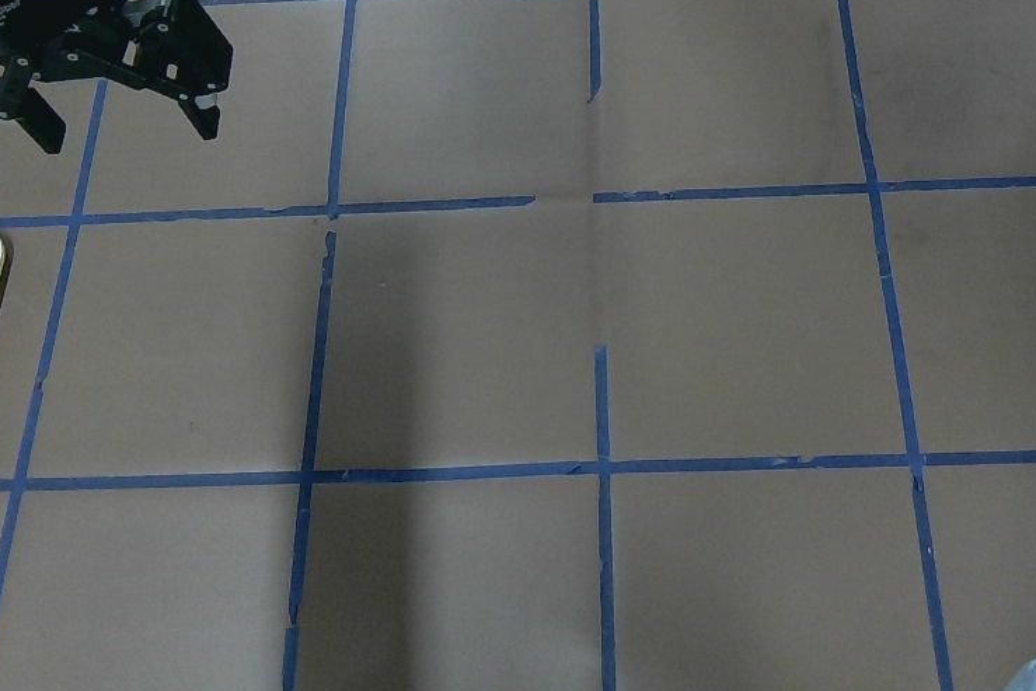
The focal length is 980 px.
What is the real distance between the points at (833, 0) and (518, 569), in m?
0.599
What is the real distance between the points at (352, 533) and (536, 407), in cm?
17.5
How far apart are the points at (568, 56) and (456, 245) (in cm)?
22.1
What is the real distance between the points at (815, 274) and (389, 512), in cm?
40.5
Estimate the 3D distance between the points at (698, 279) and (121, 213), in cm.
53.2
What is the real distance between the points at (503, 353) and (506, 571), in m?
0.173
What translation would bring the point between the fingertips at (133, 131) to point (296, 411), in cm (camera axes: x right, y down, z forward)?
2.3, 21.4, 25.0
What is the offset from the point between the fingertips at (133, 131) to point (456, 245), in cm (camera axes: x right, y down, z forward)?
15.1, 7.7, 30.0
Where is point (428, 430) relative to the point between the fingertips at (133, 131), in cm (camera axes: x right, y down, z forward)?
13.6, 22.6, 23.4
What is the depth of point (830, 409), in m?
0.797
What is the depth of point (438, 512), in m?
0.777
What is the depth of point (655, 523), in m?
0.767
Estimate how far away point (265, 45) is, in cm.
97.7
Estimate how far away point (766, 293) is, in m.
0.838
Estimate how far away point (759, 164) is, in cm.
89.3
